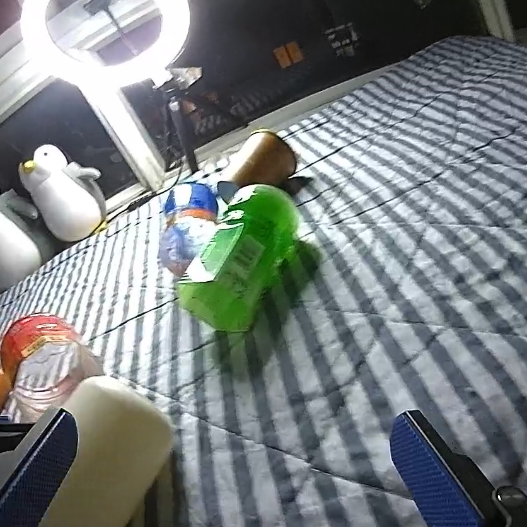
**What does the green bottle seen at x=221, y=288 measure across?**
It measures about 0.059 m.

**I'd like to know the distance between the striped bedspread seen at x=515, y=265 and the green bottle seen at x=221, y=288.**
0.207 m or so.

